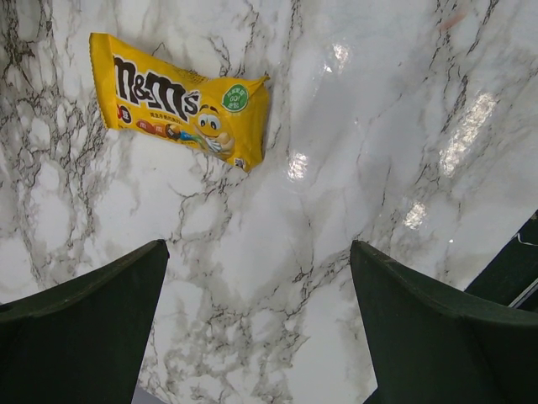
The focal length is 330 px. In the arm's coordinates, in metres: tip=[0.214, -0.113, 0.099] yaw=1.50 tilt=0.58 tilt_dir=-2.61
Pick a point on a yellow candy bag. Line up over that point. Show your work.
Yellow candy bag: at (213, 115)
Spot straight below the gripper: (307, 185)
Error right in the picture ≈ -0.050 m
Error up in the picture ≈ 0.050 m
Picture right, in the arm's axes = (cos(yaw), sin(yaw)) = (cos(1.50), sin(1.50)) = (0.071, 0.997)
Picture up, in the arm's axes = (-sin(yaw), cos(yaw)) = (-0.997, 0.071)
Move = error right × picture right + error up × picture up = -0.050 × (0.071, 0.997) + 0.050 × (-0.997, 0.071) = (-0.053, -0.046) m
Goal = tip + move = (0.214, -0.113) + (-0.053, -0.046) = (0.161, -0.159) m
Length of the move = √((-0.053)² + (-0.046)²) = 0.070 m
Already lined up (within 0.02 m)? 0.070 ≥ 0.02, so no
